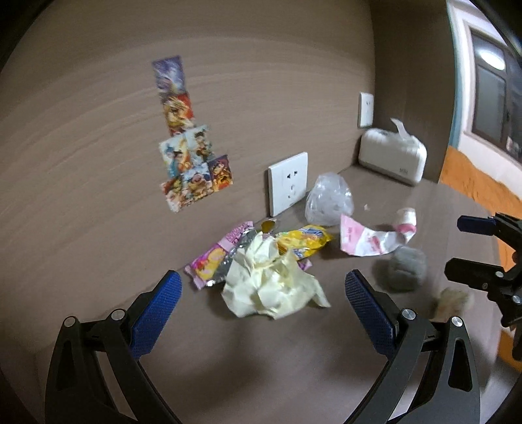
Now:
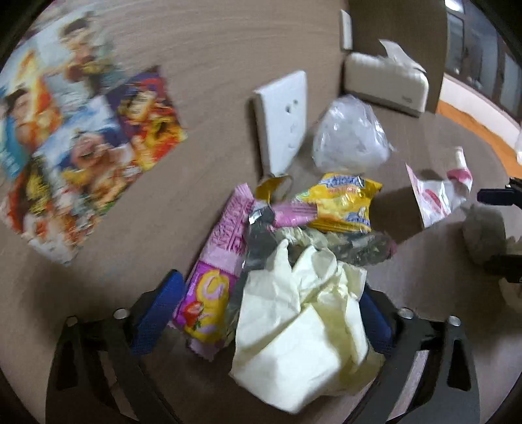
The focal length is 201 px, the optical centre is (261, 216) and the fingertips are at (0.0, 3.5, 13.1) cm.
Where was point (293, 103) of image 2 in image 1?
[293, 173]
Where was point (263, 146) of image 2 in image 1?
[270, 194]
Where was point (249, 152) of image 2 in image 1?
[263, 195]
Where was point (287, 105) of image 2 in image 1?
[289, 174]
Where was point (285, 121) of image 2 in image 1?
[287, 182]
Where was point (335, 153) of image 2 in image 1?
[318, 212]
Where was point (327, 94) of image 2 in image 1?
[340, 164]
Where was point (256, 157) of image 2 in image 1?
[266, 198]
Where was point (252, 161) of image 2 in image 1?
[262, 200]
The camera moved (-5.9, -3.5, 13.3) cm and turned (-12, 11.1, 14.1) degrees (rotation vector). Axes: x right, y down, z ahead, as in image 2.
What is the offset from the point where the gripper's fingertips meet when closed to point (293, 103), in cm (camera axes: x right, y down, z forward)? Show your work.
In image 1: (293, 173)
Lens distortion: large, but it has little effect on this depth
With the camera's turn undone = (293, 173) rotated by (12, -11.1, -14.1) degrees = (237, 125)
Disparity in x = 237 - 293 = -56 px
Pixels from centre = 237 - 261 = -24 px
Depth = (focal length * move right - pixels from centre * move ahead) / disparity = (201 * (-5.9) - (-24) * 13.3) / (-56) = (-1185.9 - (-319.2)) / (-56) = -866.7 / (-56) = 15.5 cm
Right of the camera ≈ 2.8 cm
Down from the camera ≈ -9.8 cm
Offset = (right, down, depth) - fingertips = (2.8, -9.8, 15.5) - (0.0, 3.5, 13.1) = (2.8, -13.3, 2.4) cm
If I closed now, would that point be between the fingertips? no
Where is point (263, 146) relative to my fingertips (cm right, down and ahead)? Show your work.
In image 1: (270, 194)
Lens distortion: small
With the camera's turn undone = (270, 194) rotated by (12, -11.1, -14.1) degrees = (219, 153)
Disparity in x = 219 - 263 = -44 px
Pixels from centre = 219 - 261 = -42 px
Depth = (focal length * move right - pixels from centre * move ahead) / disparity = (201 * (-5.9) - (-42) * 13.3) / (-44) = (-1185.9 - (-558.6)) / (-44) = -627.3 / (-44) = 14.3 cm
Right of the camera ≈ 0.1 cm
Down from the camera ≈ -5.2 cm
Offset = (right, down, depth) - fingertips = (0.1, -5.2, 14.3) - (0.0, 3.5, 13.1) = (0.1, -8.7, 1.2) cm
If I closed now, would that point be between the fingertips? no
